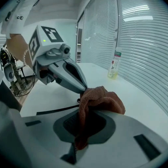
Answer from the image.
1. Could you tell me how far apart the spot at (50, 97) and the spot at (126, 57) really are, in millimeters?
572 millimeters.
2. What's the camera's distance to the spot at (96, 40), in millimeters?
578 millimeters.
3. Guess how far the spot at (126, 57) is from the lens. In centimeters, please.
30.8 centimeters.
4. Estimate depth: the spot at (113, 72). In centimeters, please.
30.0 centimeters.
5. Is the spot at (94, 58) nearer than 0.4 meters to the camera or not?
Nope.
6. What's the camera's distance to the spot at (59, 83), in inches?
4.5 inches.
